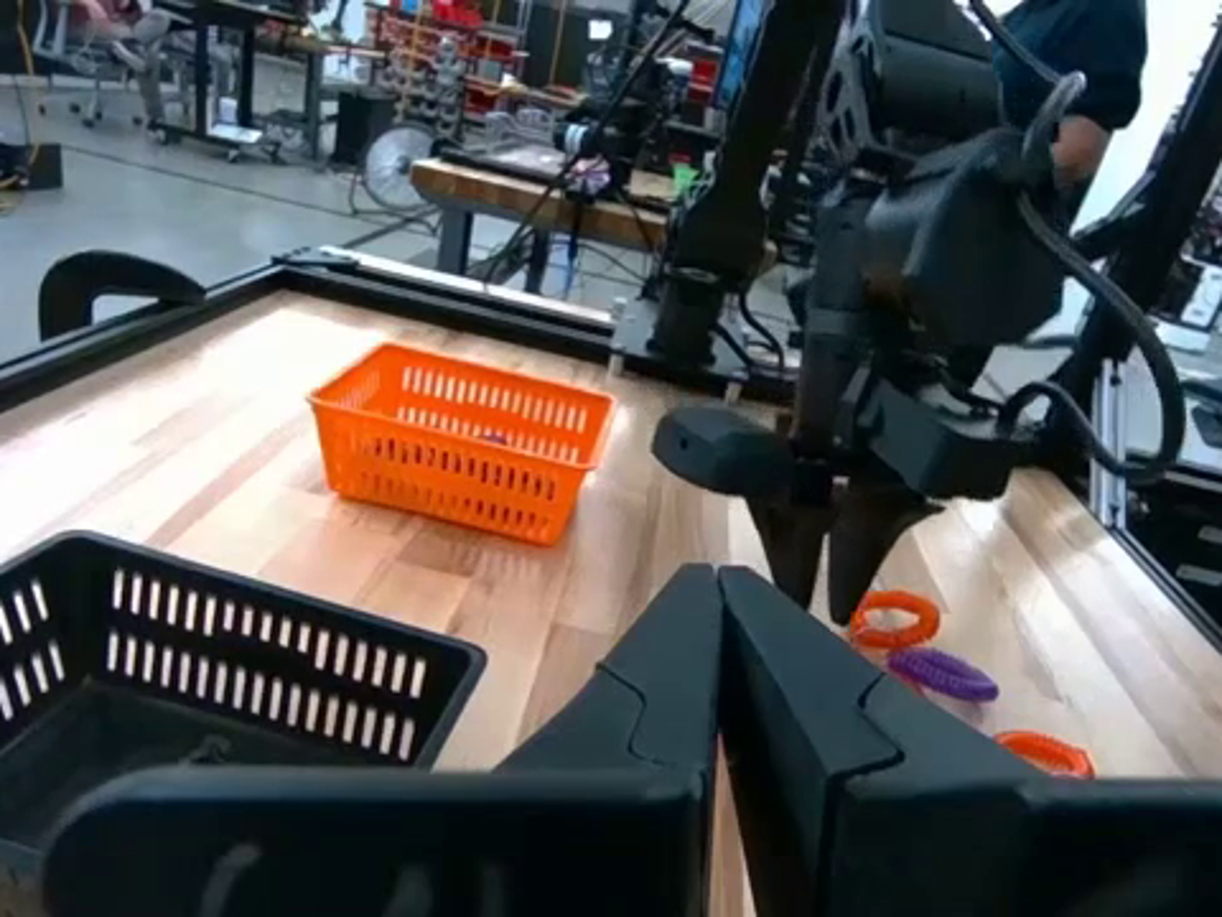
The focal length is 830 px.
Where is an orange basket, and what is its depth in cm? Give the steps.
Location: (456, 441)
Edge pixels: (314, 406), (586, 473)
Span in the image = √((586 − 314)² + (473 − 406)²) = 280 px
True span ≈ 14.2 cm
Depth = focal length × true span ÷ span in the image = 830 × 14.2 ÷ 280 = 42.1 cm
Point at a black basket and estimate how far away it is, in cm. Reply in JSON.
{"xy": [113, 661], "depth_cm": 29.3}
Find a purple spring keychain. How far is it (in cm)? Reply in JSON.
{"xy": [938, 671], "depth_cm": 39.8}
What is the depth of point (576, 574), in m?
0.43
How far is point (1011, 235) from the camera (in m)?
0.30
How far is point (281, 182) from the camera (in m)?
4.18
